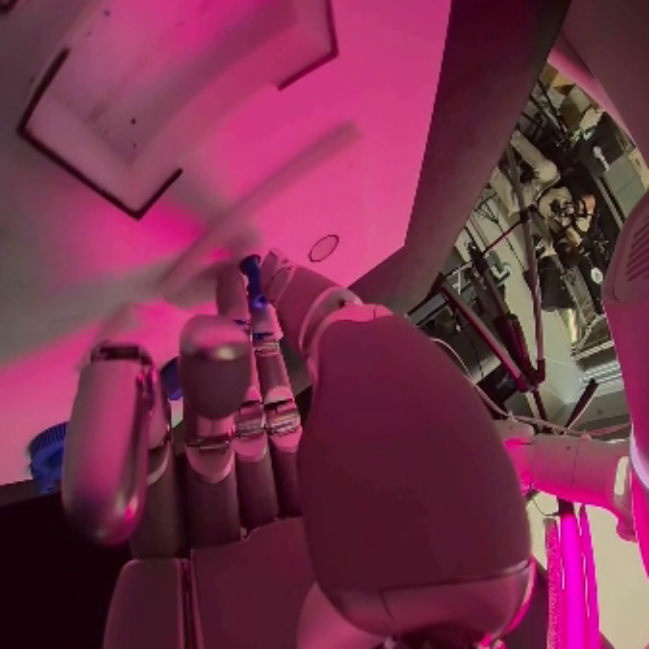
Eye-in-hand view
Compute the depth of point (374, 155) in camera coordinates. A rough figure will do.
13 centimeters
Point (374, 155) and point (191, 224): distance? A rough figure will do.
10 centimeters
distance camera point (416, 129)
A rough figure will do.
13 centimeters
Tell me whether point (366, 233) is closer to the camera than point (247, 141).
No
